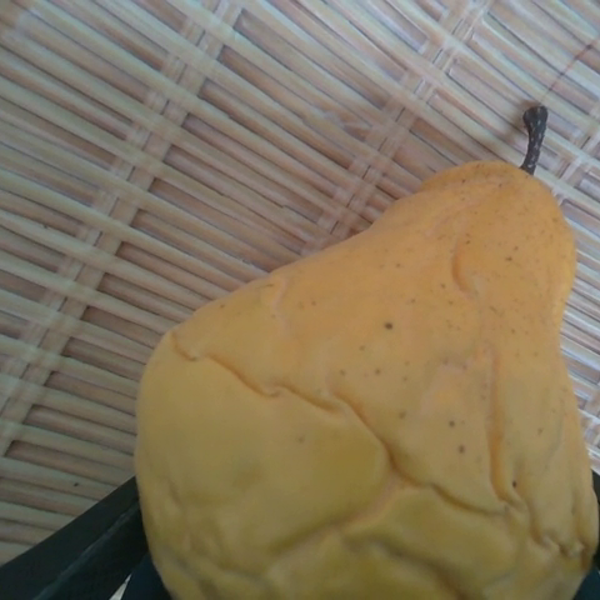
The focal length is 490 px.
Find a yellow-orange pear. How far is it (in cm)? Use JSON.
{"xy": [375, 414], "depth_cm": 5.6}
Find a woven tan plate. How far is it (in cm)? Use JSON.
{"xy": [151, 188], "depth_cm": 8.8}
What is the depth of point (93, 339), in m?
0.089
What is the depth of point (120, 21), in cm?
7.8
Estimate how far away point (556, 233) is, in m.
0.085
